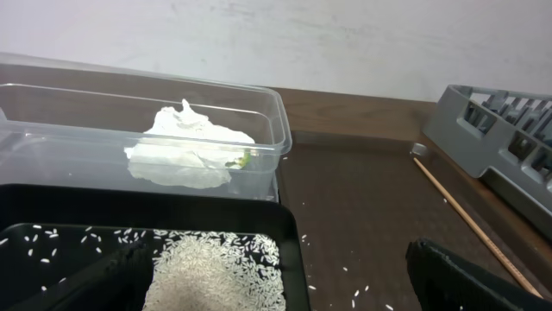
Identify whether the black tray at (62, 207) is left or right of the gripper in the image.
Left.
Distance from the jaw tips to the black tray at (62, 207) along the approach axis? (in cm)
13 centimetres.
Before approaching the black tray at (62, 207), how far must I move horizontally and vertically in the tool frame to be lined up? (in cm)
Left by 19 centimetres, then down by 8 centimetres.
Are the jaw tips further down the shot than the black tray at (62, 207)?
Yes.
